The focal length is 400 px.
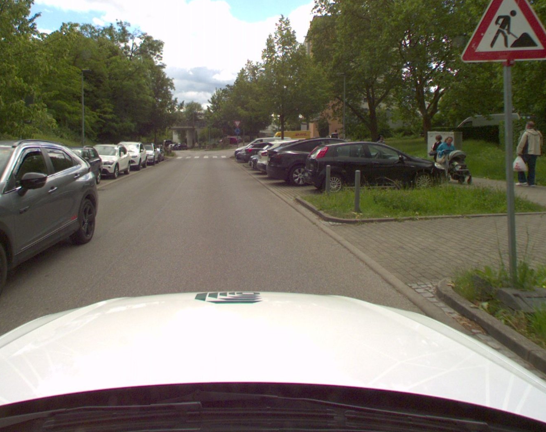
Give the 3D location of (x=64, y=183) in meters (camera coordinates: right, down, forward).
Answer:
(-2.96, -0.43, 5.30)

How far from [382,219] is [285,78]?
16.5 meters

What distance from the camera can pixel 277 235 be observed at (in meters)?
6.74

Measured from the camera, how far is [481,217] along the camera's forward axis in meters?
7.81

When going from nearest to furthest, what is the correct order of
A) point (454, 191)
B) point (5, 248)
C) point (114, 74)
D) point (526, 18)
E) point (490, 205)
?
point (526, 18) < point (5, 248) < point (490, 205) < point (454, 191) < point (114, 74)

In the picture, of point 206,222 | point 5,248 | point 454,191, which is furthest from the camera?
point 454,191

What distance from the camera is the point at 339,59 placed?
118 feet

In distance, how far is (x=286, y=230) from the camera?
709 centimetres

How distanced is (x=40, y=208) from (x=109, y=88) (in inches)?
1436

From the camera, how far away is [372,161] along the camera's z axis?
11.5 metres

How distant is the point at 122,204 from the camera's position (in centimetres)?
1017

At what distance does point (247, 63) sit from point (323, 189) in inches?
1260

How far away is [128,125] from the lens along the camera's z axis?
108 ft

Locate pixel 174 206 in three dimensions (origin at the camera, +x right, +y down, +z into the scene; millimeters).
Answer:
(-2501, -231, 9856)

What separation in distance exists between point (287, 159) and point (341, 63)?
86.3 ft

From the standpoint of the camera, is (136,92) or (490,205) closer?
(490,205)

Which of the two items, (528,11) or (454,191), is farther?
(454,191)

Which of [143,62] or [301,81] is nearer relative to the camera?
[301,81]

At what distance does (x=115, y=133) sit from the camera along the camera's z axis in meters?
32.6

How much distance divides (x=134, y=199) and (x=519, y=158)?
35.7 ft

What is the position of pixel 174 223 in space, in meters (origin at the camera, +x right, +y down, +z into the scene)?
(-1.95, 0.15, 7.69)

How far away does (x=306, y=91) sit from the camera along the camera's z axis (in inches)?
890

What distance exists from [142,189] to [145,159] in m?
12.2
